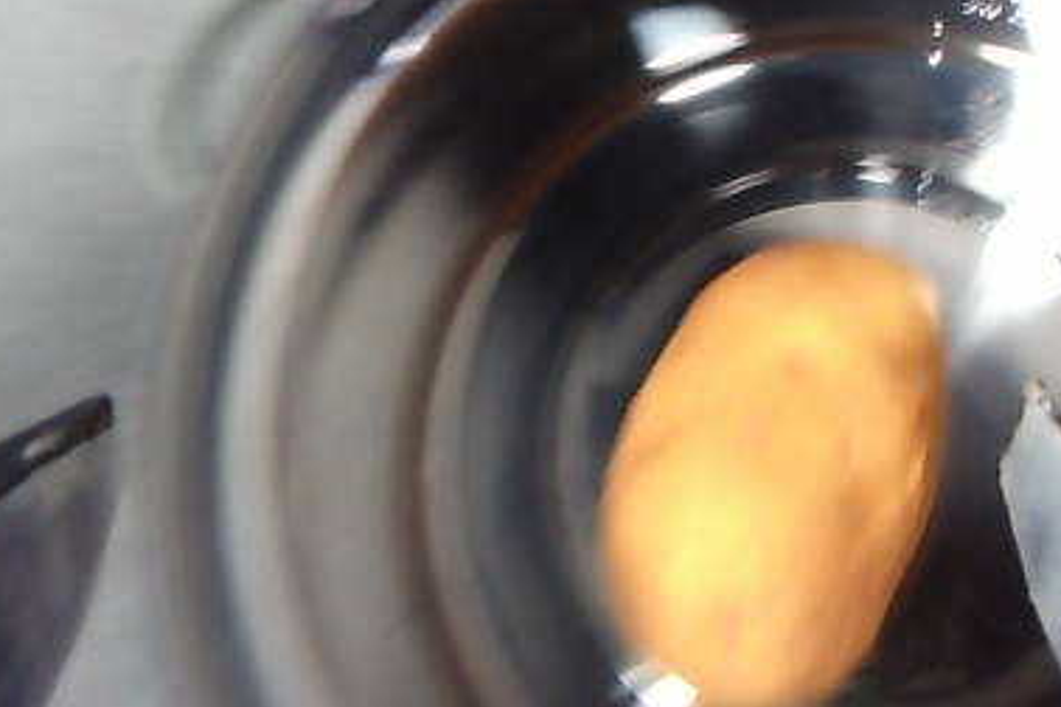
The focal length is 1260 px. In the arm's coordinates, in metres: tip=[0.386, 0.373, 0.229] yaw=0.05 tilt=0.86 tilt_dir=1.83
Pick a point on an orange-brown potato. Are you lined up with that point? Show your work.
Orange-brown potato: at (773, 475)
Going straight down, the gripper lands at: (700, 592)
Offset right in the picture: about 0.015 m
Offset up in the picture: about 0.018 m
Picture right, in the arm's axes = (cos(yaw), sin(yaw)) = (cos(0.05), sin(0.05)) = (0.999, 0.050)
Picture up, in the arm's axes = (-sin(yaw), cos(yaw)) = (-0.050, 0.999)
Move = offset right * picture right + offset up * picture up = 0.015 * (0.999, 0.050) + 0.018 * (-0.050, 0.999) = (0.014, 0.019) m
New position = tip + move = (0.386, 0.373) + (0.014, 0.019) = (0.400, 0.392) m
Length of the move = sqrt(0.014^2 + 0.019^2) = 0.024 m
Lined up (within 0.02 m)? 0.024 >= 0.02, so no
